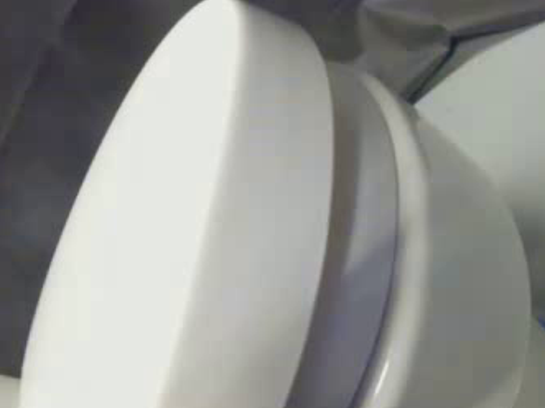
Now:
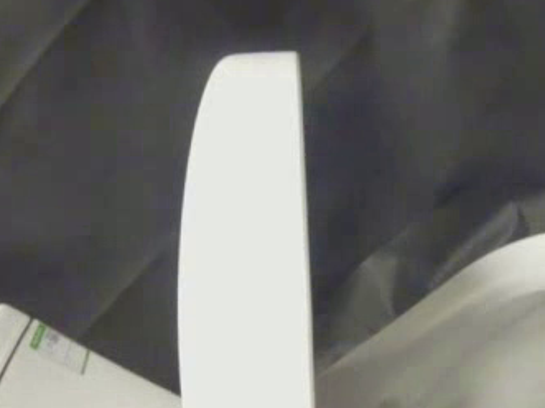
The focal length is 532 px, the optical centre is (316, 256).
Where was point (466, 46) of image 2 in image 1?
out of view
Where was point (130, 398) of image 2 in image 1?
out of view
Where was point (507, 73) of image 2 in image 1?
out of view
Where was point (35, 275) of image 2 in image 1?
out of view
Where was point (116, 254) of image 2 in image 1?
out of view
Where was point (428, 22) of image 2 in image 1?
out of view
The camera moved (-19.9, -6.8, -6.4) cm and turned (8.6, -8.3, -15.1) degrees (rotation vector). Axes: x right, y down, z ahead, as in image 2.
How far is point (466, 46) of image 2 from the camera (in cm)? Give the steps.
Same point in image 1: out of view, so can't triangulate
Depth ≈ 83.1 cm
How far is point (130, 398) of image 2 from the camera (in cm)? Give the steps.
Same point in image 1: out of view, so can't triangulate
Depth ≈ 53.3 cm
